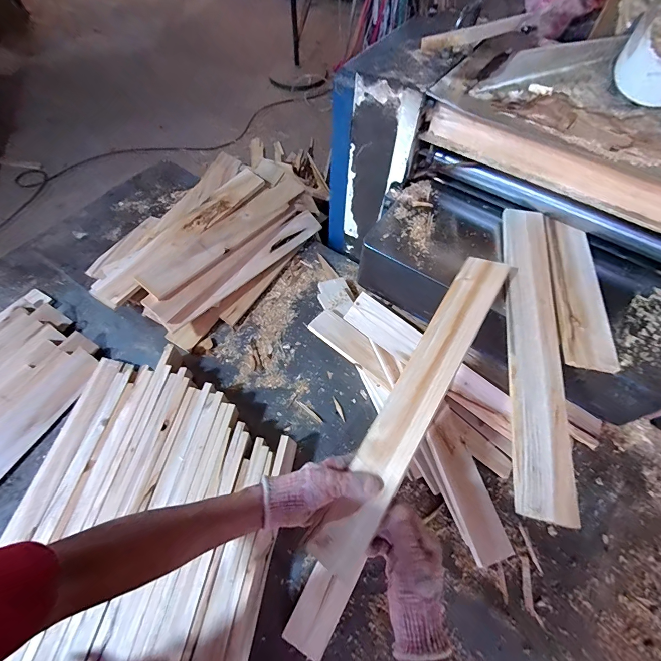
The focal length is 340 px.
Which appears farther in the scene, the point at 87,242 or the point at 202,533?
the point at 87,242

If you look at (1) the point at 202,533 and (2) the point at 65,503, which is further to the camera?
(2) the point at 65,503

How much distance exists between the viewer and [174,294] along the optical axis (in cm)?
72.2

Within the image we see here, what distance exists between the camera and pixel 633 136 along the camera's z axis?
45.7 centimetres

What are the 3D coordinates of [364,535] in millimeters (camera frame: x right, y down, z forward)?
(42, 253, 417)

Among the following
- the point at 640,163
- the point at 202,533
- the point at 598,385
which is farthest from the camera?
the point at 598,385

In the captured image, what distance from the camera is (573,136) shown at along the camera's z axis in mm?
481

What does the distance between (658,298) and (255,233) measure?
80.4cm

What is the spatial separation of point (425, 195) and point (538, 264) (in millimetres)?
249

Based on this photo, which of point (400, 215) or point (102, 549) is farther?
point (400, 215)

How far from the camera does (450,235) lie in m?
0.625

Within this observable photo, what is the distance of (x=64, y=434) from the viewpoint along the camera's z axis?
0.662 metres

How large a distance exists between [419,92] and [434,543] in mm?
644

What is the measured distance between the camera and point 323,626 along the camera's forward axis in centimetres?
52.4

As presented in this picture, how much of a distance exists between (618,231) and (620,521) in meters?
0.524

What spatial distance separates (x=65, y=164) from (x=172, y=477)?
2.354 meters

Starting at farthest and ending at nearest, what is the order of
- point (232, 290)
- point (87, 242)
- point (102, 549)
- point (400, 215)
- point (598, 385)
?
point (87, 242) > point (232, 290) > point (400, 215) > point (598, 385) > point (102, 549)

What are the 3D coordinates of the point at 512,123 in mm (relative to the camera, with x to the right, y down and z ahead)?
(271, -309, 504)

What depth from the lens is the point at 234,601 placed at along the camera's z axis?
0.501 metres

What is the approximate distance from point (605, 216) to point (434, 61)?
0.390m

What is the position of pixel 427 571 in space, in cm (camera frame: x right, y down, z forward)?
(10.7, 26.7, 37.4)

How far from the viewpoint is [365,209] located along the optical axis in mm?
771

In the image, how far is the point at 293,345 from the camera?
2.618ft
